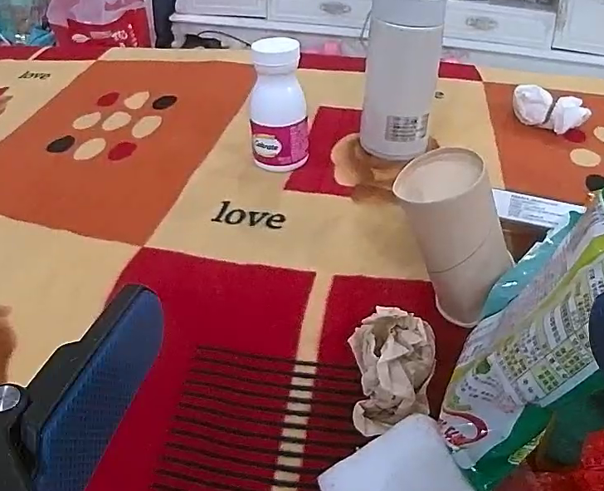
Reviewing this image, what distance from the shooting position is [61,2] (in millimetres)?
1572

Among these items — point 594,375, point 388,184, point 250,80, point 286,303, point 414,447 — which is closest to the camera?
point 594,375

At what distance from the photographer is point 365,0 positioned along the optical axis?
5.548 feet

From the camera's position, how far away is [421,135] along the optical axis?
1.435 ft

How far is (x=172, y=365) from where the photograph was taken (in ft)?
0.951

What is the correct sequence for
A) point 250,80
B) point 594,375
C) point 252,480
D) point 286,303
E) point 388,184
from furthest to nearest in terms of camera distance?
point 250,80 > point 388,184 > point 286,303 > point 252,480 > point 594,375

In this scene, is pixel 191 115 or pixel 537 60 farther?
pixel 537 60

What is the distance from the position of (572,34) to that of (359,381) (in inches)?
70.09

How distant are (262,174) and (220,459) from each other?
253 mm

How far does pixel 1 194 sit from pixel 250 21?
164.5 cm

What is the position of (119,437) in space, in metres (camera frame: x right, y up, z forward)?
(-0.100, -0.106, 0.253)

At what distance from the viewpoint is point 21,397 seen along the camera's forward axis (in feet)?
0.252

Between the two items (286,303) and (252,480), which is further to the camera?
(286,303)

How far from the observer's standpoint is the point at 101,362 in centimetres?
9.1

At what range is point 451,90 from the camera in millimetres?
548

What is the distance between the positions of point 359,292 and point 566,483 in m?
0.185

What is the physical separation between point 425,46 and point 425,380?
26.7 centimetres

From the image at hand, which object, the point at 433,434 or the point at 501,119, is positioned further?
the point at 501,119

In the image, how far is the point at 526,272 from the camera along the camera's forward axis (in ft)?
0.905

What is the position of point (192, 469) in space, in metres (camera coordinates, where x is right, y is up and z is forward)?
(-0.058, -0.115, 0.240)

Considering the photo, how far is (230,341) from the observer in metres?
0.304

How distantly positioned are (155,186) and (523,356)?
33.8cm

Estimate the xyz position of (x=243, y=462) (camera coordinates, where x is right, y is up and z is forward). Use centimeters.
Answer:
(-3.2, -11.1, 24.4)
